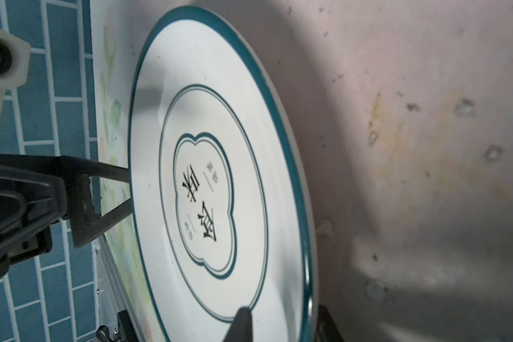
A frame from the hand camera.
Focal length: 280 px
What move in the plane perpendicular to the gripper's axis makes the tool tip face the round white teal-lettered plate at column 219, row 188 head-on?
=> Left: 2.7 centimeters; up: 1.3 centimeters
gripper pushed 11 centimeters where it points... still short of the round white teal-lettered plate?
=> No
